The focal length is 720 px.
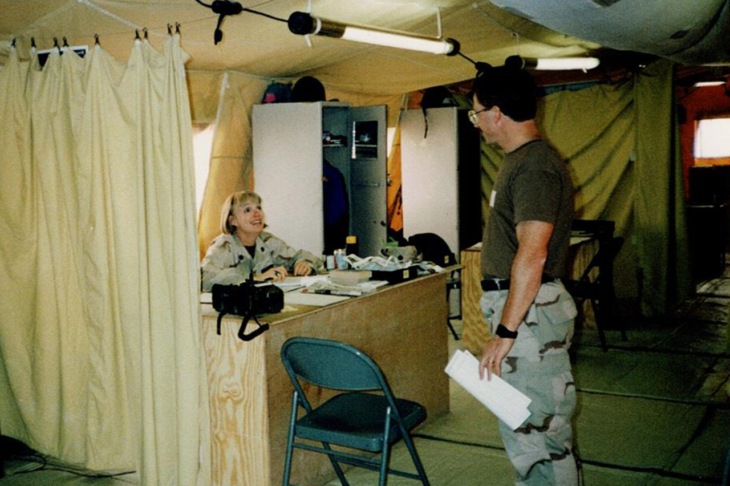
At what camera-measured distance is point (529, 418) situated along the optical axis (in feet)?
8.38

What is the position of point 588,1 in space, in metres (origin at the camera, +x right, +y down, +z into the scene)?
(0.67, -0.73, 2.17)

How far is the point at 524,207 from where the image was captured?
245 centimetres

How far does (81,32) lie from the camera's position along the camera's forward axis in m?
3.89

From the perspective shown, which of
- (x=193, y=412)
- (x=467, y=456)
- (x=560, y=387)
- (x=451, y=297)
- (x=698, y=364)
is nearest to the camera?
(x=560, y=387)

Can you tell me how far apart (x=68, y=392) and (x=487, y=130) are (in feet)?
8.04

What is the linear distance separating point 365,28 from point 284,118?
196cm

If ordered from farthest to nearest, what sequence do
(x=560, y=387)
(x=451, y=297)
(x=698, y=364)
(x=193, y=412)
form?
(x=451, y=297) → (x=698, y=364) → (x=193, y=412) → (x=560, y=387)

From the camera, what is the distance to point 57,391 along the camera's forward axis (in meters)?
3.64

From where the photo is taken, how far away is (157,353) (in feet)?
10.4

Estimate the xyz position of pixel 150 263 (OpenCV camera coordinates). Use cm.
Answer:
(-95, 9, 319)

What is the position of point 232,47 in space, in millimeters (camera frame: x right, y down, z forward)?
(-923, -1360, 5008)

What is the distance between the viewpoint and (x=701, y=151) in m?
11.4

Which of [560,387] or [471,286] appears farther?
[471,286]

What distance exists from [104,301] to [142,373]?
1.47 feet

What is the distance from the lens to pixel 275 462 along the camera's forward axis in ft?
10.2

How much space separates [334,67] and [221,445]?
3852mm

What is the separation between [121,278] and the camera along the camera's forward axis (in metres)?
3.31

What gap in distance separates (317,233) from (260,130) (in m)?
1.03

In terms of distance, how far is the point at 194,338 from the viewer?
10.3 feet

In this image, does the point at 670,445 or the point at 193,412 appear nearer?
the point at 193,412

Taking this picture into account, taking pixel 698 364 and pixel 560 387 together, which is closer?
pixel 560 387

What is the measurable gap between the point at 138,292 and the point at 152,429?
61 cm
